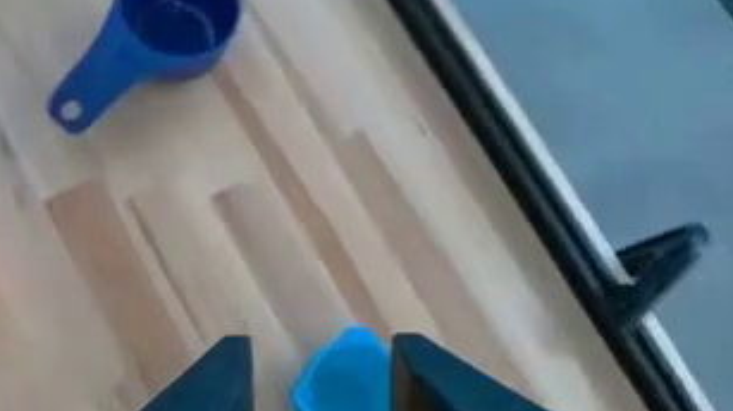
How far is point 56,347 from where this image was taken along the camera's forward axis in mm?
424

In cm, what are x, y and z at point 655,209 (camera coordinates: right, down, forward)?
(56.5, 1.0, 163.2)

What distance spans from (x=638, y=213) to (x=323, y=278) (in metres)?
1.258

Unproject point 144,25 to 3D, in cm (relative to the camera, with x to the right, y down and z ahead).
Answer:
(-14.4, -11.6, 49.2)

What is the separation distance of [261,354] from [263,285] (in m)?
0.043

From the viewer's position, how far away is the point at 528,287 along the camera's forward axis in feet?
1.732

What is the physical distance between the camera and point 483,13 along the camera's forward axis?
165.2cm

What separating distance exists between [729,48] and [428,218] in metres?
1.538

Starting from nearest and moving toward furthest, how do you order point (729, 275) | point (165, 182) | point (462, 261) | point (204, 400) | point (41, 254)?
point (204, 400)
point (41, 254)
point (165, 182)
point (462, 261)
point (729, 275)

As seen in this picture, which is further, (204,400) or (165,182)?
(165,182)

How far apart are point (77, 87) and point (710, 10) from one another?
5.627 ft

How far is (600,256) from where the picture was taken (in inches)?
20.93

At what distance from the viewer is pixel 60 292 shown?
43.4cm

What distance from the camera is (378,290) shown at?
0.495m

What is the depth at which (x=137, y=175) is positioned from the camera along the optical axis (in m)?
0.469

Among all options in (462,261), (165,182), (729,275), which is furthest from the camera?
(729,275)

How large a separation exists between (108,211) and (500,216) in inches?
10.13

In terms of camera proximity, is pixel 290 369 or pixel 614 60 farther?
pixel 614 60

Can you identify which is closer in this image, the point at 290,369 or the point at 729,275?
the point at 290,369

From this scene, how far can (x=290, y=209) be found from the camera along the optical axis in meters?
0.494

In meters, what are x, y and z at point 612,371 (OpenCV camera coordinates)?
(0.158, 0.109, 0.528)

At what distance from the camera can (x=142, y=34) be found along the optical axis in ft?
1.616

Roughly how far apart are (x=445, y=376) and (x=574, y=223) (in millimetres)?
462
